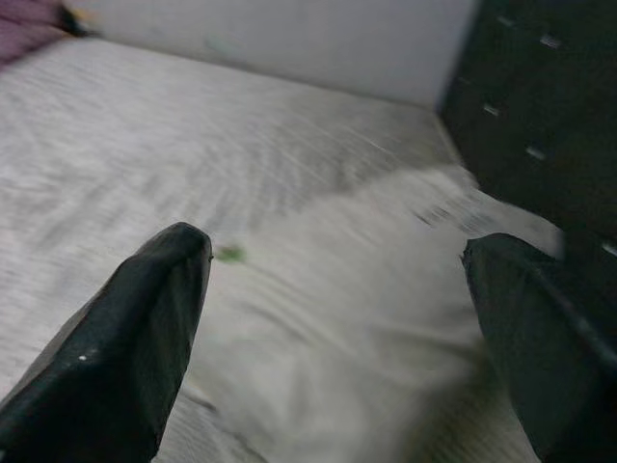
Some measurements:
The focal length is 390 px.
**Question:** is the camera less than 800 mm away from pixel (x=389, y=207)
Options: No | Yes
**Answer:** Yes

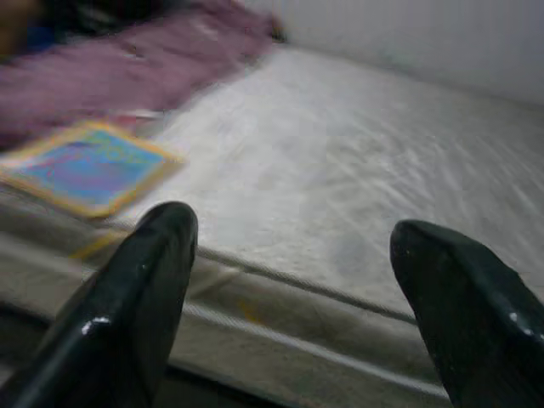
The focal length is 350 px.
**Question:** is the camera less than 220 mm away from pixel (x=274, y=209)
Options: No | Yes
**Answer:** No

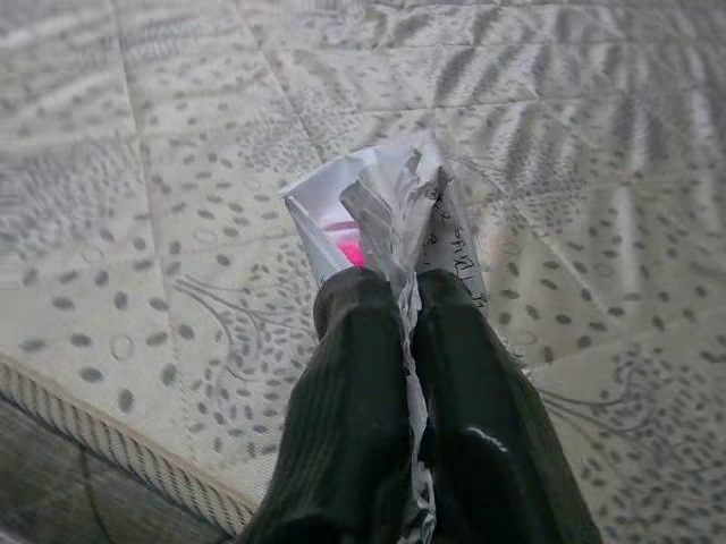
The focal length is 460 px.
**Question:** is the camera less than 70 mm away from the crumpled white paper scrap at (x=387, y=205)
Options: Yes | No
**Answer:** No

